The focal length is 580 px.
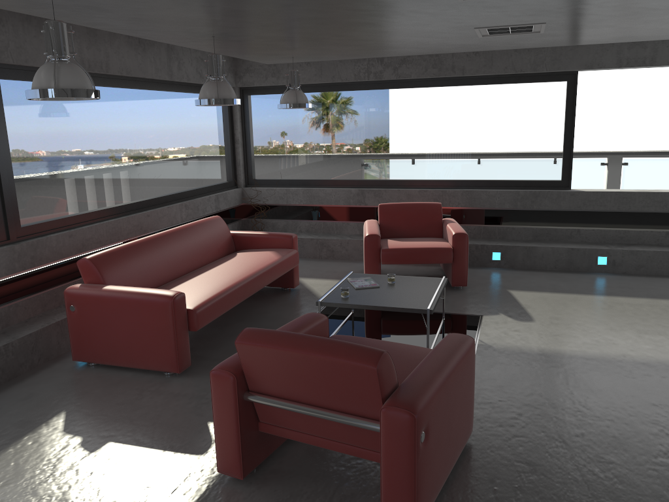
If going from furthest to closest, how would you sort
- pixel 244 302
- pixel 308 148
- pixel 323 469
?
pixel 308 148 → pixel 244 302 → pixel 323 469

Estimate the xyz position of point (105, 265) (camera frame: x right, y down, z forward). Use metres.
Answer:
(-1.91, 0.12, 4.84)

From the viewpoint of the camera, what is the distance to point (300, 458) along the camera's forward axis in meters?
3.38

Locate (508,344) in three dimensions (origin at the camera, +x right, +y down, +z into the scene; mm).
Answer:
(1500, 808, 4990)

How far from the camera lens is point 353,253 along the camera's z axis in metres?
8.16

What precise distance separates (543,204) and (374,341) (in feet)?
15.6

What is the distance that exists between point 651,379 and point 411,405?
2616mm

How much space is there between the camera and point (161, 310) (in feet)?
14.4

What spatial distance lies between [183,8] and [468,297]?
415cm

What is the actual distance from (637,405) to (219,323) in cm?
367

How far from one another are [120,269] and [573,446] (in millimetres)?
3723

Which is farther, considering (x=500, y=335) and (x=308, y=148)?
(x=308, y=148)

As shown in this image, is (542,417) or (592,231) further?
(592,231)

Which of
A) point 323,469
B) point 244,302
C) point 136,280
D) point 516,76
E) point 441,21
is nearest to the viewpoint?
point 323,469

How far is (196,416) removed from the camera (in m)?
3.90

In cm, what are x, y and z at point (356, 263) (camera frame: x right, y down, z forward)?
(30, 18, 799)

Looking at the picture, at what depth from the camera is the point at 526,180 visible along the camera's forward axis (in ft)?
25.4

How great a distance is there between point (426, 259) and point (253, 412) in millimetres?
3720

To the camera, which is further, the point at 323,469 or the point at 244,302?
the point at 244,302

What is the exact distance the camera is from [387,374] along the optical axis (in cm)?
268

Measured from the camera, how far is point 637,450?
3.37 metres

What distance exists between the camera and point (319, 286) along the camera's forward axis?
692cm

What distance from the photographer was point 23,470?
333 centimetres
